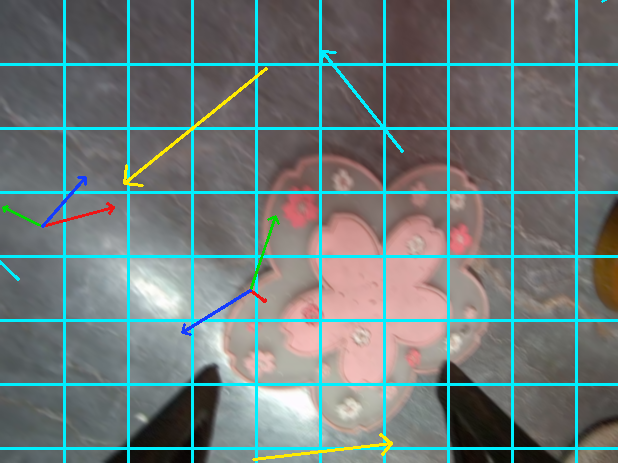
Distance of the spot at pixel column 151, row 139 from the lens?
Around 11.2 centimeters
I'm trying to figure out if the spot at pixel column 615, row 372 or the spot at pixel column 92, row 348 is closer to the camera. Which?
The spot at pixel column 92, row 348
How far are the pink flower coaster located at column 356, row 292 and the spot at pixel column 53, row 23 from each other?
Around 16.0 centimeters
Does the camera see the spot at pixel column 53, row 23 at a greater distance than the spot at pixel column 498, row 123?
No
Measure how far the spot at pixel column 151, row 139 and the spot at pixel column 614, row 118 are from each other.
Around 24.9 centimeters
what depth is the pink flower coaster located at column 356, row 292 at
Around 14.2 centimeters
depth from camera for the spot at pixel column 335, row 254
Around 13.5 centimeters
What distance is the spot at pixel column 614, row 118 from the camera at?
Around 14.1 centimeters
